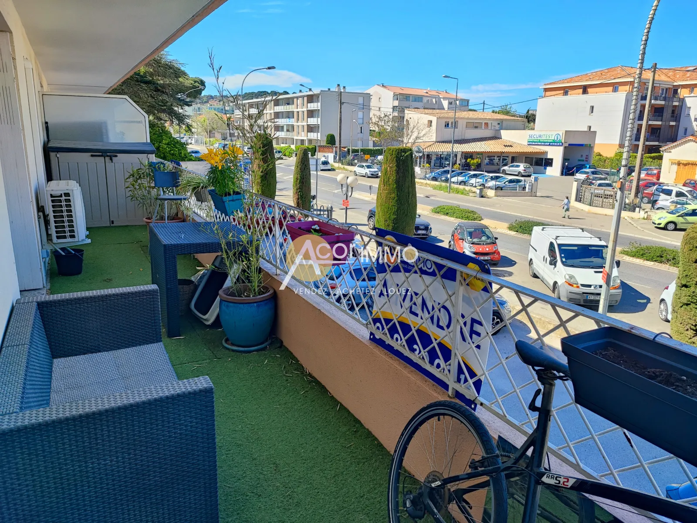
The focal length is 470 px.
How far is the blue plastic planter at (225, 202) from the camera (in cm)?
427.3
